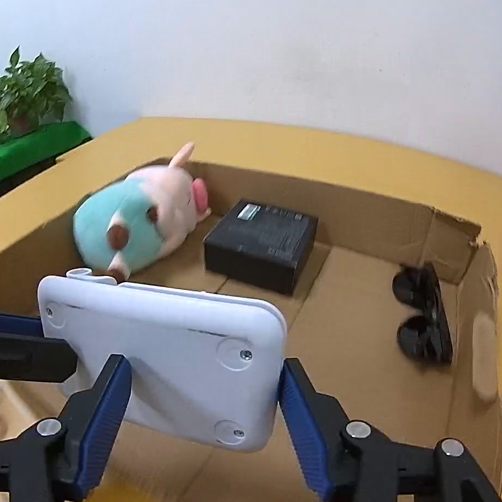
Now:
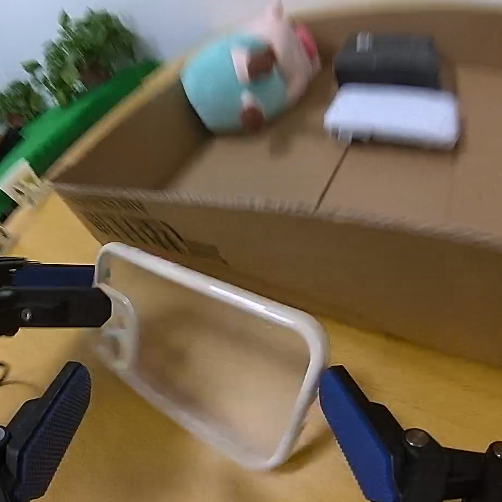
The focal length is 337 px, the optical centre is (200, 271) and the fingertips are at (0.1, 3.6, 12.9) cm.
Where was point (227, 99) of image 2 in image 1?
[100, 251]
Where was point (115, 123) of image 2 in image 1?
[9, 245]
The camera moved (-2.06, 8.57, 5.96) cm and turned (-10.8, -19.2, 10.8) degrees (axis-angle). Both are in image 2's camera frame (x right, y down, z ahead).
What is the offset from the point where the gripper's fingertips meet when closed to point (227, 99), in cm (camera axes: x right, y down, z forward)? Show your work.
Same point in image 1: (100, 251)
Lens distortion: too large to triangulate
Depth by eye ≈ 28.1 cm
Right of the camera ≈ 2.5 cm
Down from the camera ≈ -15.9 cm
From the fingertips = (right, down, depth) − fingertips = (2.5, -15.9, 28.1) − (0.1, 3.6, 12.9) = (2.4, -19.5, 15.2) cm
Between the fingers? no
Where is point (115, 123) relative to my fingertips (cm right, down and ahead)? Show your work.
Same point in image 1: (9, 245)
Lens distortion: too large to triangulate
Depth by eye ≈ 28.9 cm
Right of the camera ≈ -8.1 cm
Down from the camera ≈ -13.9 cm
From the fingertips = (right, down, depth) − fingertips = (-8.1, -13.9, 28.9) − (0.1, 3.6, 12.9) = (-8.2, -17.5, 16.0) cm
Between the fingers? no
